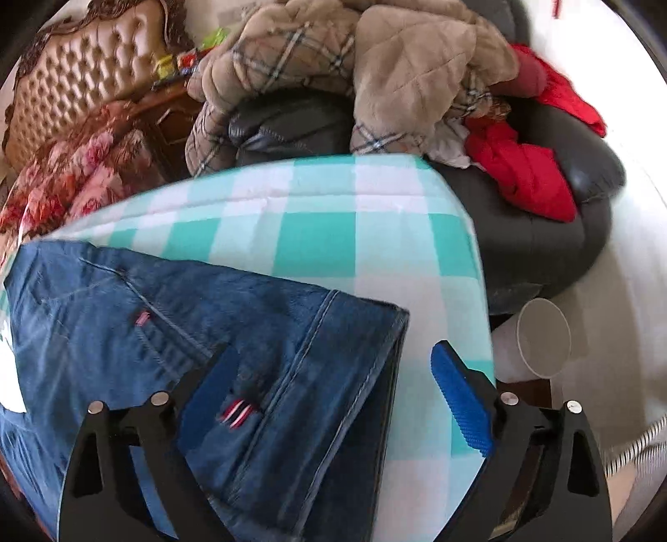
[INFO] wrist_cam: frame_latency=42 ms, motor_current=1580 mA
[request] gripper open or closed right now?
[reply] open
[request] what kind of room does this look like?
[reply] It looks like a bedroom or living space in a home, with a tufted headboard and a dark armchair.
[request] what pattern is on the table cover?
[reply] green and white checks
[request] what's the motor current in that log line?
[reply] 1580 mA
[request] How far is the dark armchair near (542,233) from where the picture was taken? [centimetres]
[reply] 37.9 centimetres
